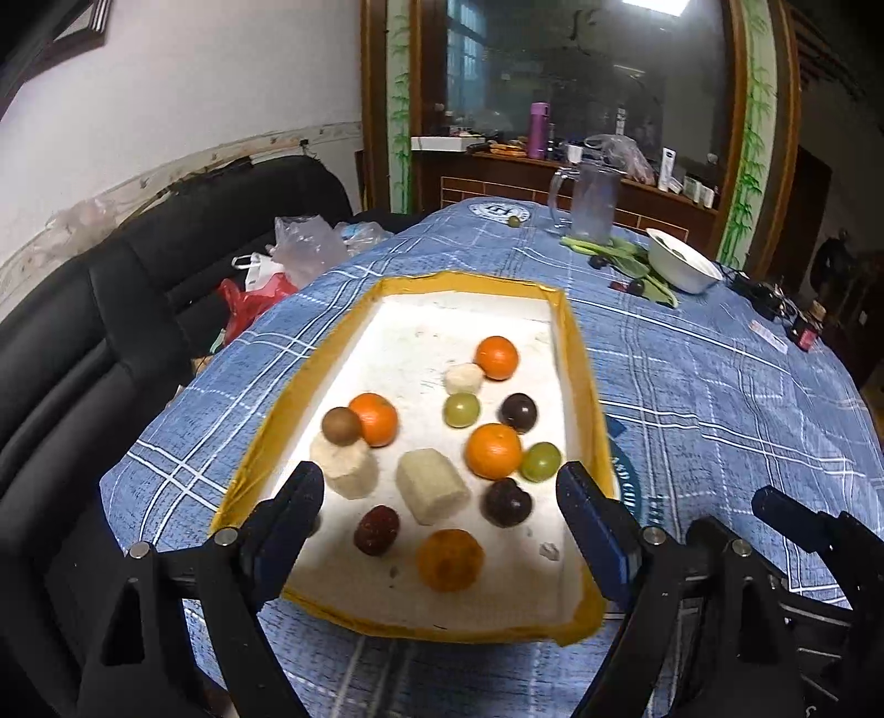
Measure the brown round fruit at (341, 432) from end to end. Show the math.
Physical size: about 2.2 cm
Endpoints: (336, 407), (345, 446)
Apparent size = sqrt((345 - 336)^2 + (446 - 407)^2) = 40 px
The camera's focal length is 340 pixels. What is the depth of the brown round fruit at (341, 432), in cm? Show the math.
Distance from the camera = focal length * physical size / apparent size = 340 * 2.2 / 40 = 18.7 cm
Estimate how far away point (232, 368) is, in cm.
26.1
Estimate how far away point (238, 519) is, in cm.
14.8
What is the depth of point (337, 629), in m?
0.126
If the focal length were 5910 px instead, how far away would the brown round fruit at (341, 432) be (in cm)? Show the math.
Distance from the camera = focal length * physical size / apparent size = 5910 * 2.2 / 40 = 325.1 cm
